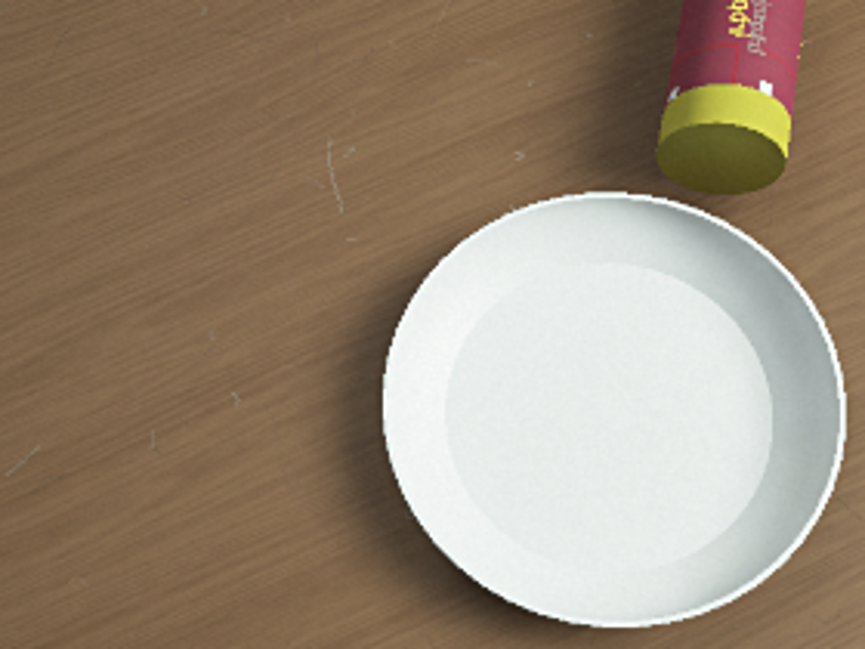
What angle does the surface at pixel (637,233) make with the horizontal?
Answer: approximately 39 deg
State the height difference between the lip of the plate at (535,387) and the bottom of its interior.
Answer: approximately 1.7cm
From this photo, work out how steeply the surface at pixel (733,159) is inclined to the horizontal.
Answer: approximately 90 deg
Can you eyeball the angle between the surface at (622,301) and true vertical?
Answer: approximately 90 deg
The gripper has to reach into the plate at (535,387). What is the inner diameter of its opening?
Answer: approximately 14.1cm
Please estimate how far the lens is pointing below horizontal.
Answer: approximately 66 deg
